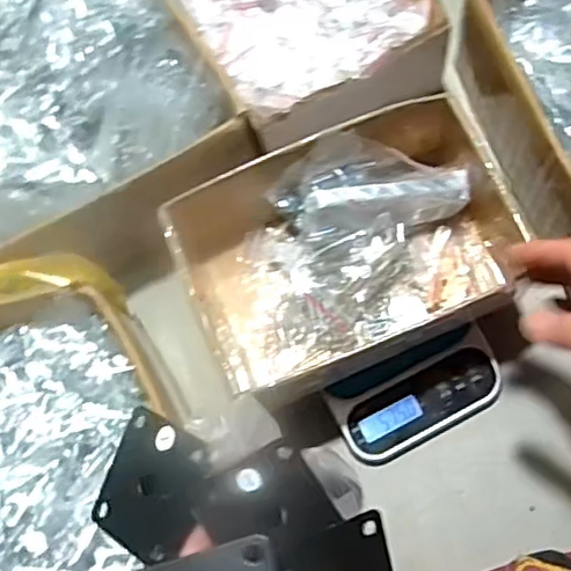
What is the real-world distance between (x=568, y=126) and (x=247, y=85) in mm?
266

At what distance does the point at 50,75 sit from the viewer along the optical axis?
0.620m

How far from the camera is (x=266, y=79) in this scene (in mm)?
594

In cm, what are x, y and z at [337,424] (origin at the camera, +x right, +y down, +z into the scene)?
(4.8, 11.8, 57.3)

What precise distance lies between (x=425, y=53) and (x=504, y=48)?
6.8cm

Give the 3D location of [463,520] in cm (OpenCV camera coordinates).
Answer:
(15.1, 19.7, 54.7)

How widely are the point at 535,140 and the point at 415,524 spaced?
332 mm

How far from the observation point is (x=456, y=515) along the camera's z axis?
1.803 ft

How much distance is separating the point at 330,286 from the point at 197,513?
11.22 inches

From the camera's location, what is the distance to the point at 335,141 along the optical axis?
0.544 meters

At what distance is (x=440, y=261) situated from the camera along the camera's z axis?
1.850 ft

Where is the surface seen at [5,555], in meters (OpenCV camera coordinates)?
(-0.160, 0.161, 0.434)

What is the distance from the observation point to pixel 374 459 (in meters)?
0.565

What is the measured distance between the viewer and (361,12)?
58.8 cm

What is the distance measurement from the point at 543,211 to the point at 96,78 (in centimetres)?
39.3

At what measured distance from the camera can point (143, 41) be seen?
2.015 feet

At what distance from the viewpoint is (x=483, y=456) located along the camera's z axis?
0.561 meters
